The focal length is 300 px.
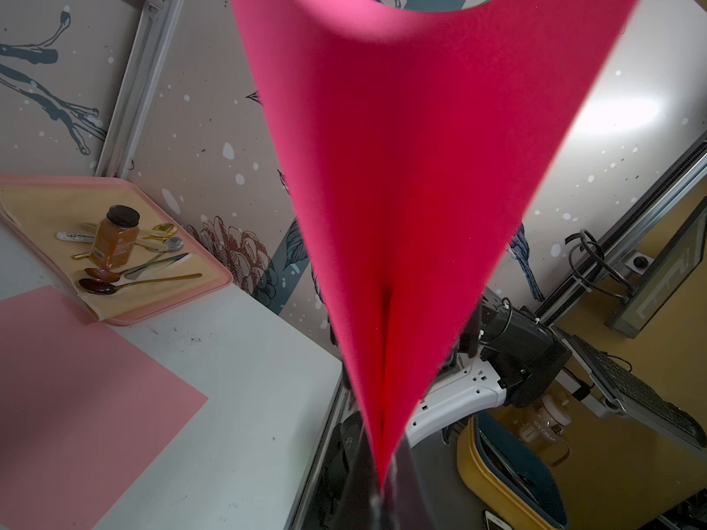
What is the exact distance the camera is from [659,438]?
2.305 ft

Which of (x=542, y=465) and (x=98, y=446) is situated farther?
(x=542, y=465)

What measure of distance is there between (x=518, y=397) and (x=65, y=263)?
0.75 meters

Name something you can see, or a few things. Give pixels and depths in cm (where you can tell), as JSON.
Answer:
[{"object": "paper", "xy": [417, 183]}, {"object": "pale pink sheet", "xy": [49, 389], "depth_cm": 41.3}]

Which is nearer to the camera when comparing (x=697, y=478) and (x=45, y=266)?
(x=45, y=266)

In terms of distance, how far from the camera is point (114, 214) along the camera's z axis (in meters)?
0.55

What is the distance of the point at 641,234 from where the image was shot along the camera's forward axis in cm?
54.2

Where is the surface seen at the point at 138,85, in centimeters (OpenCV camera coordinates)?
(-46.6, -37.0, 69.1)

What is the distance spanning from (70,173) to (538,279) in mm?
1081

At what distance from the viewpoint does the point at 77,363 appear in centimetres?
45.1

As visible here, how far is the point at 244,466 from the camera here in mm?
461

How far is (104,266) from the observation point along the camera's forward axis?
572mm

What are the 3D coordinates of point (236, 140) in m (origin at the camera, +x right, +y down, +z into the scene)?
(-0.263, -0.267, 0.700)

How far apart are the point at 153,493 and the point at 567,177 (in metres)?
0.82

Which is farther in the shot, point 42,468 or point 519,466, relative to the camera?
point 519,466

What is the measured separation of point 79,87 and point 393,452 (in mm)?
893

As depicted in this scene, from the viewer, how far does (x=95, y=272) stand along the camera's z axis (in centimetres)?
55.5

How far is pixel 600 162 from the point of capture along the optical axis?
54.7 centimetres
